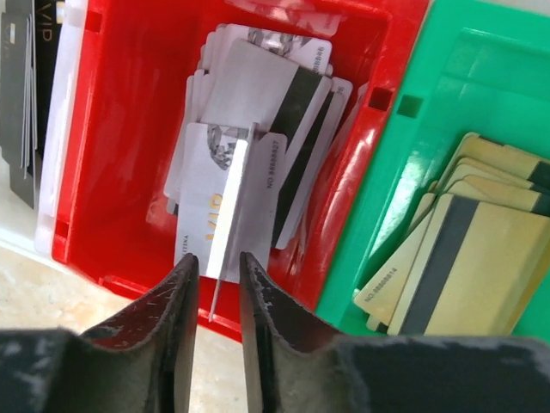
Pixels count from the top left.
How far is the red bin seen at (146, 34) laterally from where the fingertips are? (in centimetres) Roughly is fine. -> left: 3
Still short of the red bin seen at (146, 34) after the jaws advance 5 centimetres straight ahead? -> Yes.
